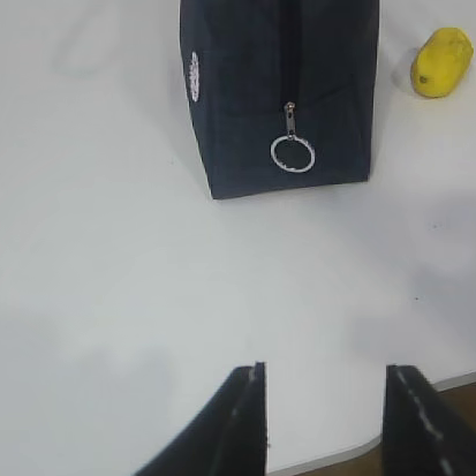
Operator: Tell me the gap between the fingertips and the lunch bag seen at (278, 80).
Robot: 25.9 cm
